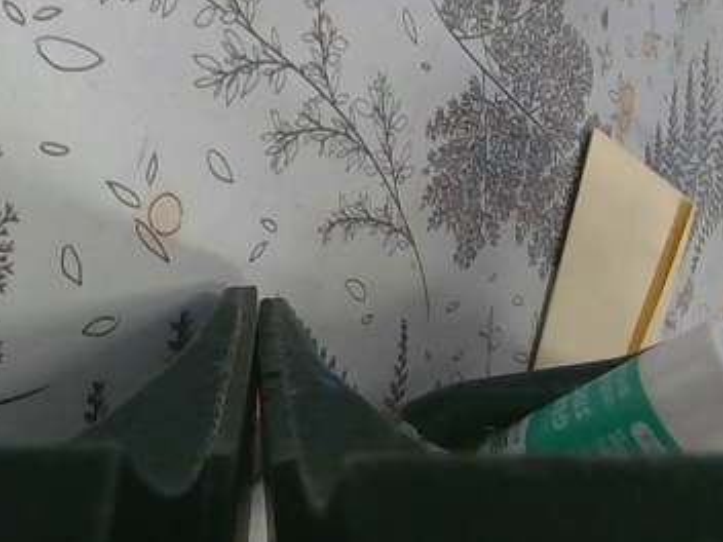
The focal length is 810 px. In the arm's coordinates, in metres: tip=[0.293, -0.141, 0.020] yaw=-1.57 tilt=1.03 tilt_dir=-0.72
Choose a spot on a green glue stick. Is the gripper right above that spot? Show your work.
Green glue stick: at (701, 393)
Going straight down, the gripper lands at: (237, 307)
Gap right in the image ≈ 0.018 m
Gap up in the image ≈ -0.001 m
Image right, in the arm's axes = (cos(yaw), sin(yaw)) = (cos(-1.57), sin(-1.57)) = (0.001, -1.000)
Image up, in the arm's axes = (-sin(yaw), cos(yaw)) = (1.000, 0.001)
Move = gap right × image right + gap up × image up = 0.018 × (0.001, -1.000) + (-0.001) × (1.000, 0.001) = (-0.001, -0.018) m
Goal = tip + move = (0.293, -0.141) + (-0.001, -0.018) = (0.292, -0.159) m
Distance to move = √((-0.001)² + (-0.018)²) = 0.018 m
Lined up (within 0.02 m)? 0.018 < 0.02, so yes
